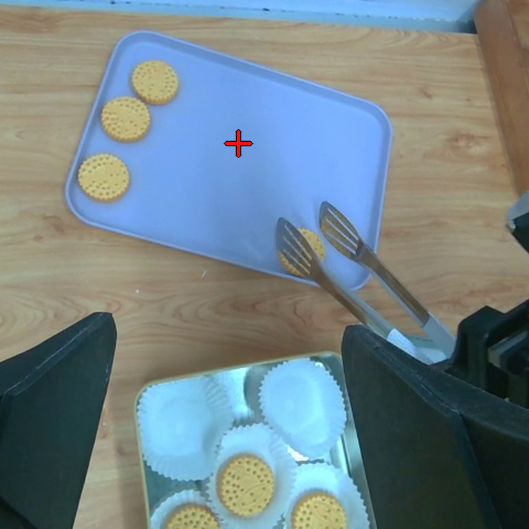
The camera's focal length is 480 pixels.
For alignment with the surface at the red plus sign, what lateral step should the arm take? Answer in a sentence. To line the gripper up with the surface at the red plus sign, it needs to move 0.4 cm to the right.
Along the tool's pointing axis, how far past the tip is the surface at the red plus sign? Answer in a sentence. The remaining forward travel before the fingers are even with the surface at the red plus sign is 33.5 cm.
